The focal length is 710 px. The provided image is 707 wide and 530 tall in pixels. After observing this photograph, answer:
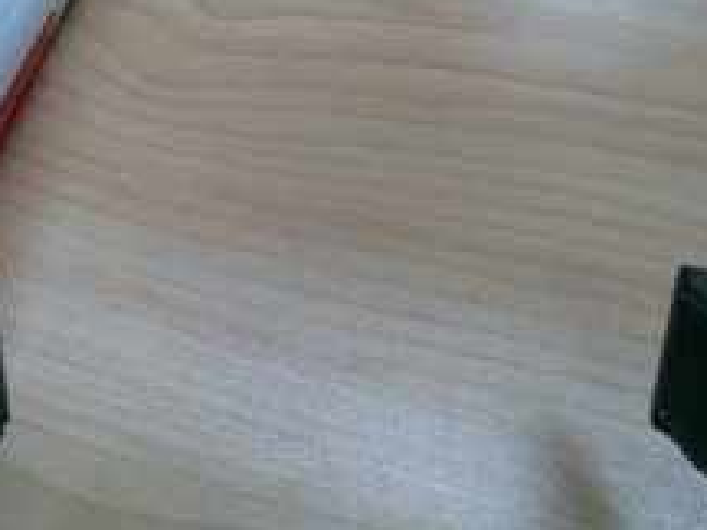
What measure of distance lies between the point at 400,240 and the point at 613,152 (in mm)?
49

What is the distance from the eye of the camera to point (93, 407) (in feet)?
0.393

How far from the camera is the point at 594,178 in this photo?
0.149 meters

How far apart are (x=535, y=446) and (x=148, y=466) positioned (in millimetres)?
64

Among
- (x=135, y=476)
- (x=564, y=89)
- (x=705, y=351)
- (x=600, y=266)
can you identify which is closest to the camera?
(x=705, y=351)

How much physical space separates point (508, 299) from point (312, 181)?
45mm

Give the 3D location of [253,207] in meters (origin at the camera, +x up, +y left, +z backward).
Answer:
(0.012, 0.020, -0.142)

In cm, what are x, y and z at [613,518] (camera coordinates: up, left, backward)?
(-3.9, -4.0, -11.6)

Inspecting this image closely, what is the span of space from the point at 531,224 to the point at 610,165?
0.074 ft

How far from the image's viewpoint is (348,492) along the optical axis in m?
0.116

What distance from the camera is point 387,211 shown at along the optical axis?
143 mm

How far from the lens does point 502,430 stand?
0.122m

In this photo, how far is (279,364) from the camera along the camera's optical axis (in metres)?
0.126

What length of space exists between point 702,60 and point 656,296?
2.48 inches

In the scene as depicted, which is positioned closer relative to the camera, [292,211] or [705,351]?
[705,351]

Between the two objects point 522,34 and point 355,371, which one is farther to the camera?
point 522,34

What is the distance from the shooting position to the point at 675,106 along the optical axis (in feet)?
0.522

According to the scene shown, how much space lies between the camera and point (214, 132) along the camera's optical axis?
15.1cm

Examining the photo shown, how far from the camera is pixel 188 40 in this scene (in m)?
0.165

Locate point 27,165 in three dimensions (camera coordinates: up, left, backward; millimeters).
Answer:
(21, 70, -145)

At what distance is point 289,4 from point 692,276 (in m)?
0.119

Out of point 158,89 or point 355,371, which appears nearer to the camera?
point 355,371

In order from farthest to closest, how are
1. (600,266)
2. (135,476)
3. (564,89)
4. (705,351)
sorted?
(564,89)
(600,266)
(135,476)
(705,351)
